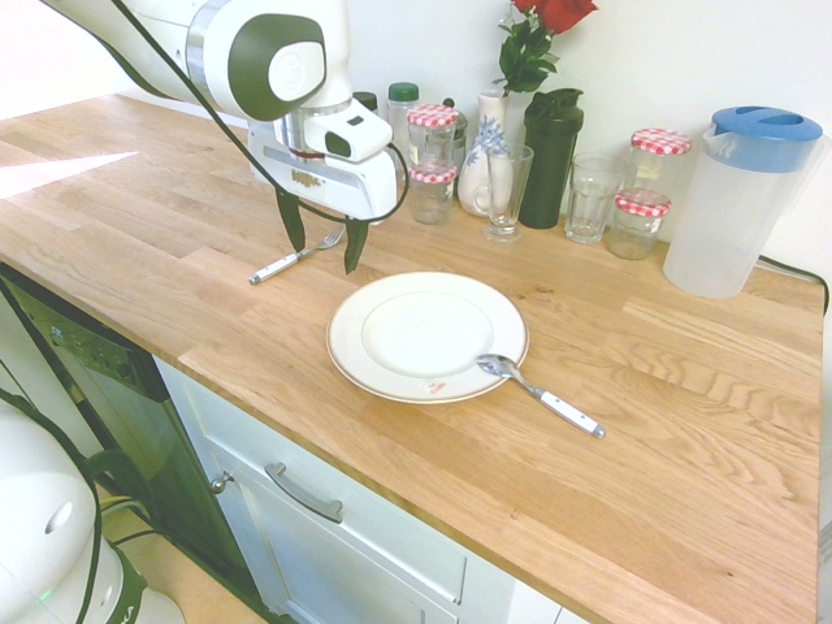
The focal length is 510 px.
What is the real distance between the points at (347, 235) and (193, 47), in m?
0.263
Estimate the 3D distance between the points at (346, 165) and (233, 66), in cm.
15.9
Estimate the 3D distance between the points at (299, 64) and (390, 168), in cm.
15.3
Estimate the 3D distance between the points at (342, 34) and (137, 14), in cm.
17.5
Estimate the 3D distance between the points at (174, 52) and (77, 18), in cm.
7.0
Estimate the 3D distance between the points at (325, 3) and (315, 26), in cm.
3.7
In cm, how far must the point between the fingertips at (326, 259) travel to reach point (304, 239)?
4.3
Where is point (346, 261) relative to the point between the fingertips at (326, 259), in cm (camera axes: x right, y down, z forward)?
3.1, 0.7, -3.6
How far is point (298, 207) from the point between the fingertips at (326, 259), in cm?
7.7
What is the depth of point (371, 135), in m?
0.532
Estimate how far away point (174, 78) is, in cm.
44.5
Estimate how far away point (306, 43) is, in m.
0.436
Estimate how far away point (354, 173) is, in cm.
56.0
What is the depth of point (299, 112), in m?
0.520
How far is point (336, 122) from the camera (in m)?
0.527
